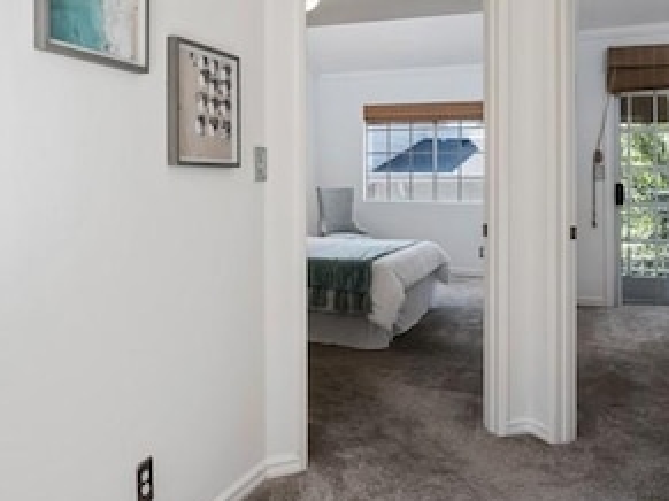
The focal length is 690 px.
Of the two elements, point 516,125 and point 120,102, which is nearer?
point 120,102

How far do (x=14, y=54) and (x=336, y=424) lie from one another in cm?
218

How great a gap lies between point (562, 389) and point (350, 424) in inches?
35.7

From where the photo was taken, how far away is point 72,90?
5.12 feet

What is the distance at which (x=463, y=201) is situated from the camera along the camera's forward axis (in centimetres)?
779

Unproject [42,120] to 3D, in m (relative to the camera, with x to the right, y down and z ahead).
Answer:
(-0.65, -0.29, 1.49)

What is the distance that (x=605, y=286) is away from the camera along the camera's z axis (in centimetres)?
585

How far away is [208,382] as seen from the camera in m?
2.19

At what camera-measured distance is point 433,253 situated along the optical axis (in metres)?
5.21

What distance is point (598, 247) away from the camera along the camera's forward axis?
5.88m

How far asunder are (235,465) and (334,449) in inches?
22.6

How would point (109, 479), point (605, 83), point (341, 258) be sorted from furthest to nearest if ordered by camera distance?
point (605, 83) → point (341, 258) → point (109, 479)

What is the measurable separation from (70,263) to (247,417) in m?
1.04

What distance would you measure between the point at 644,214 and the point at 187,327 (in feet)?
15.9

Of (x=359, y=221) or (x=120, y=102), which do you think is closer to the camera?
(x=120, y=102)

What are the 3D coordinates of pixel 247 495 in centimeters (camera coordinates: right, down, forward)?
(-30, 82, 243)

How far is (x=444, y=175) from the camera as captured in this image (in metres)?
7.87

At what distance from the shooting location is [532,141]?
283cm

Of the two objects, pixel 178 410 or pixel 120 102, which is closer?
pixel 120 102

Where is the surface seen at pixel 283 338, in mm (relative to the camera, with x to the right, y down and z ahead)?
(-187, 313, 2558)

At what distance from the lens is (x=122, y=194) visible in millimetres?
1760

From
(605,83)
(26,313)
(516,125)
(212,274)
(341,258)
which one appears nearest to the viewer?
(26,313)

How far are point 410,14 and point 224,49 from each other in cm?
247
